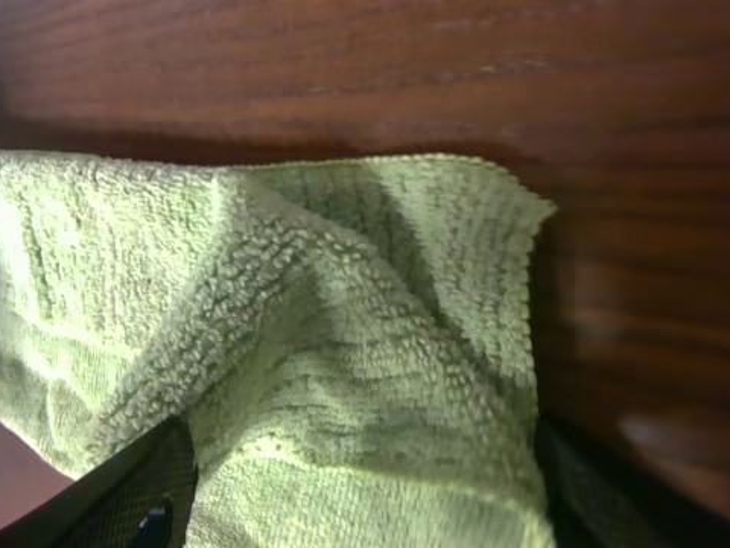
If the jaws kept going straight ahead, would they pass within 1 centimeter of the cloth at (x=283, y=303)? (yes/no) no
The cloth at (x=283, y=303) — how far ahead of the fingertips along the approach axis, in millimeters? 17 millimeters
